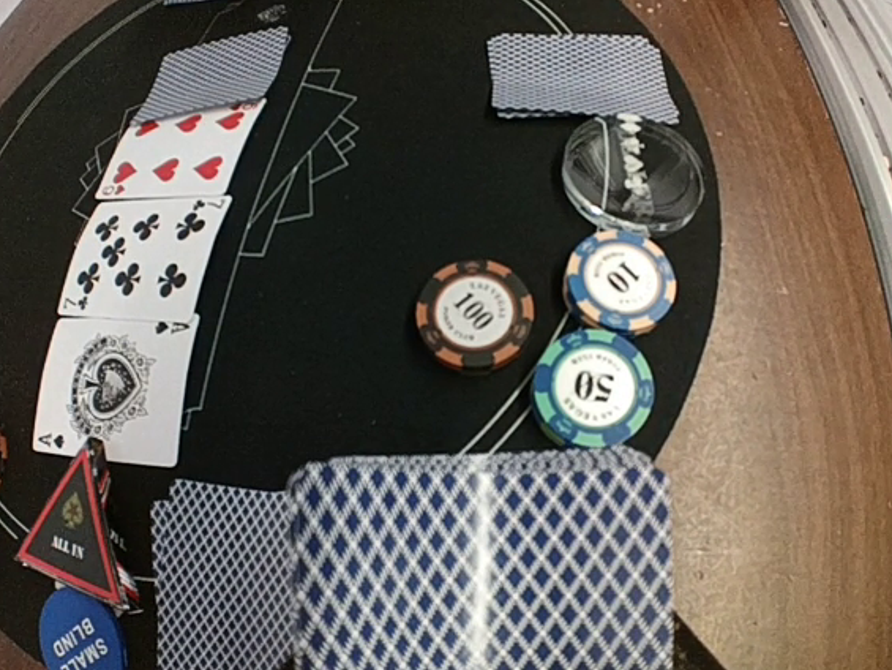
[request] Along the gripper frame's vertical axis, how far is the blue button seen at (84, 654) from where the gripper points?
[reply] In the tool frame, the vertical correction needed to align with the blue button seen at (84, 654) is 7.6 centimetres down.
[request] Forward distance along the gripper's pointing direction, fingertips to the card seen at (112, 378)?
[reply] It's 9.4 centimetres.
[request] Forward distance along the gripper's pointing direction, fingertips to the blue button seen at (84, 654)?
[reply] It's 1.5 centimetres.
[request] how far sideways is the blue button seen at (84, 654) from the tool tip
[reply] For the blue button seen at (84, 654): 16.0 centimetres to the left.
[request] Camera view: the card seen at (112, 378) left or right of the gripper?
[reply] left
